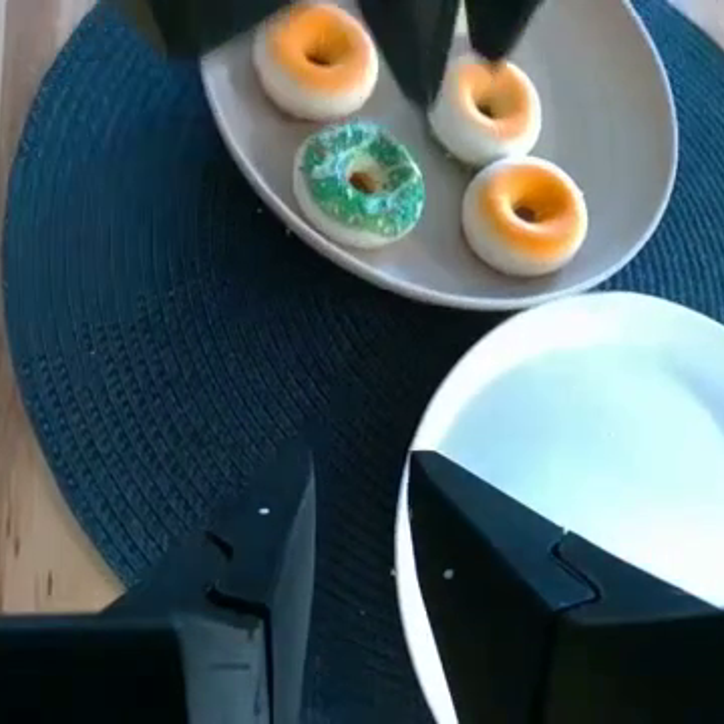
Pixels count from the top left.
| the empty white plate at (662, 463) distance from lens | 10.1 inches |
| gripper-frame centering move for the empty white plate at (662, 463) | right by 5.1 inches; down by 2.8 inches |
